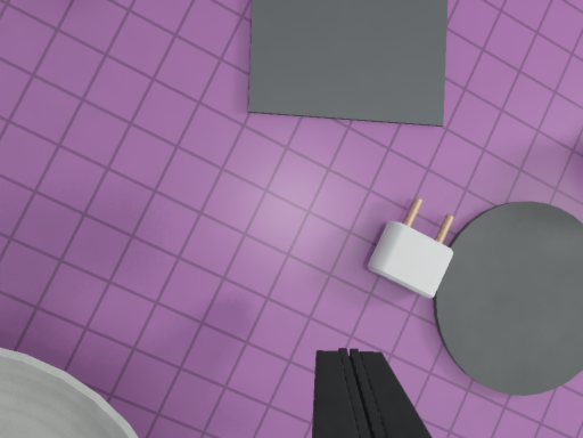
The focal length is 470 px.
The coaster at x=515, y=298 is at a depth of 25.1 centimetres.
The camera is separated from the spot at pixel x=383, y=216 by 24.3 centimetres.
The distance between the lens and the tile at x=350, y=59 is 23.7 centimetres.
